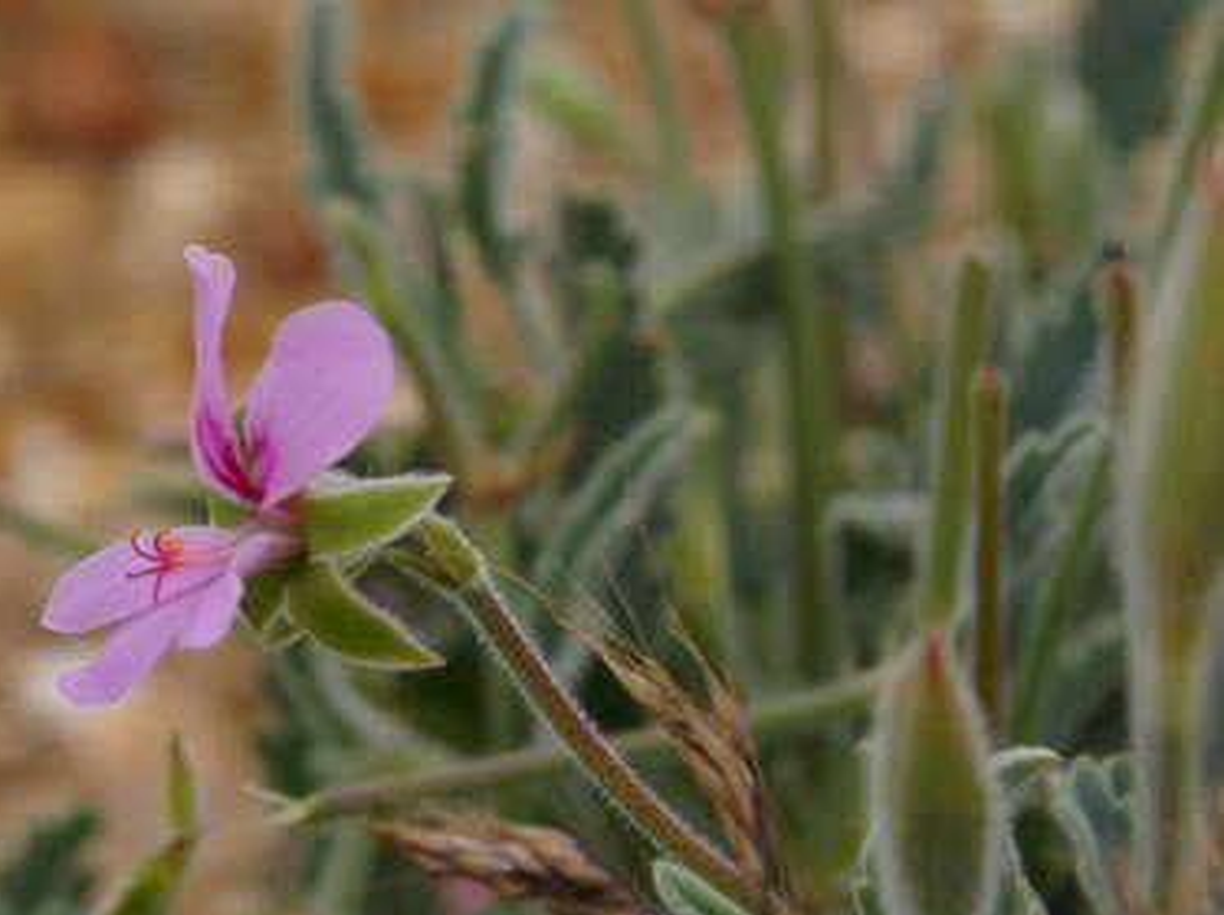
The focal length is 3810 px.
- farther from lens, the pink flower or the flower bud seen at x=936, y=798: pink flower
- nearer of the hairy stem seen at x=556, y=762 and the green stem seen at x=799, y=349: hairy stem
